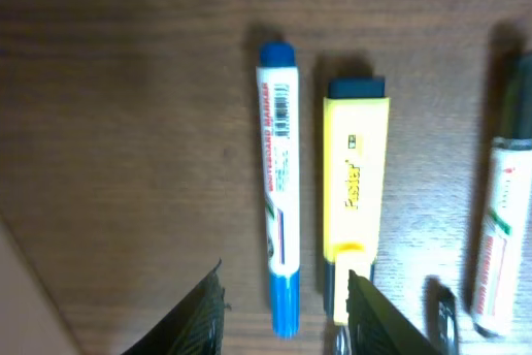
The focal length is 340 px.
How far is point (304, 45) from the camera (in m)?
0.137
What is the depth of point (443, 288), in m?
0.175
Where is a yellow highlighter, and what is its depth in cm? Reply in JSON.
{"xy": [357, 103], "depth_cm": 13.0}
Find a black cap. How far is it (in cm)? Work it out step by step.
Position in the image: (522, 101)
Edge pixels: (516, 138), (530, 52)
Size in pixels = sqrt((530 - 516)**2 + (138 - 52)**2) = 87 px
Actual size ~ 3.3 cm
Depth = focal length * actual size / size in pixels = 340 * 3.3 / 87 = 12.9 cm
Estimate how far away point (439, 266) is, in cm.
17.1
